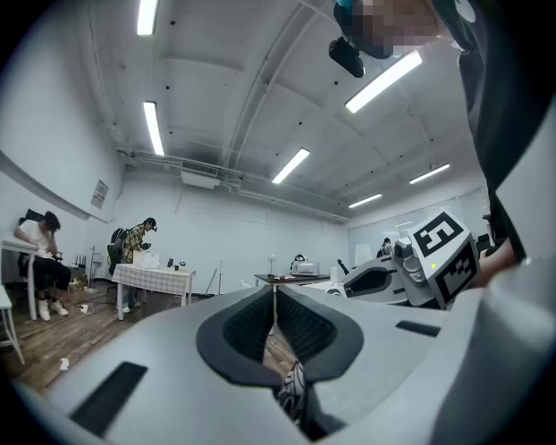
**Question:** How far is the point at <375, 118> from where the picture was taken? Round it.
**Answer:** about 216 centimeters

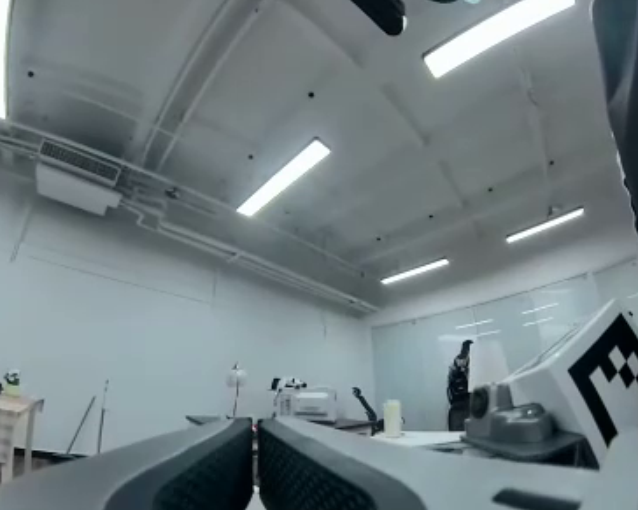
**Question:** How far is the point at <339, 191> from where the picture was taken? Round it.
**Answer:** about 411 centimeters

